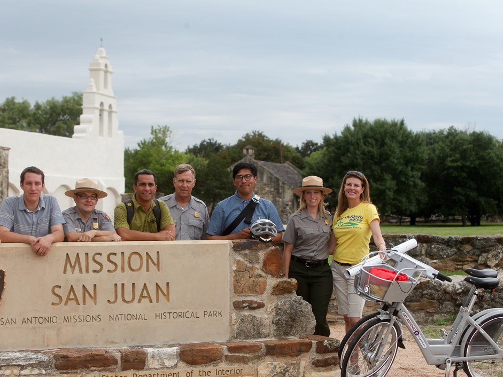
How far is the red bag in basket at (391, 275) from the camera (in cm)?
544.9
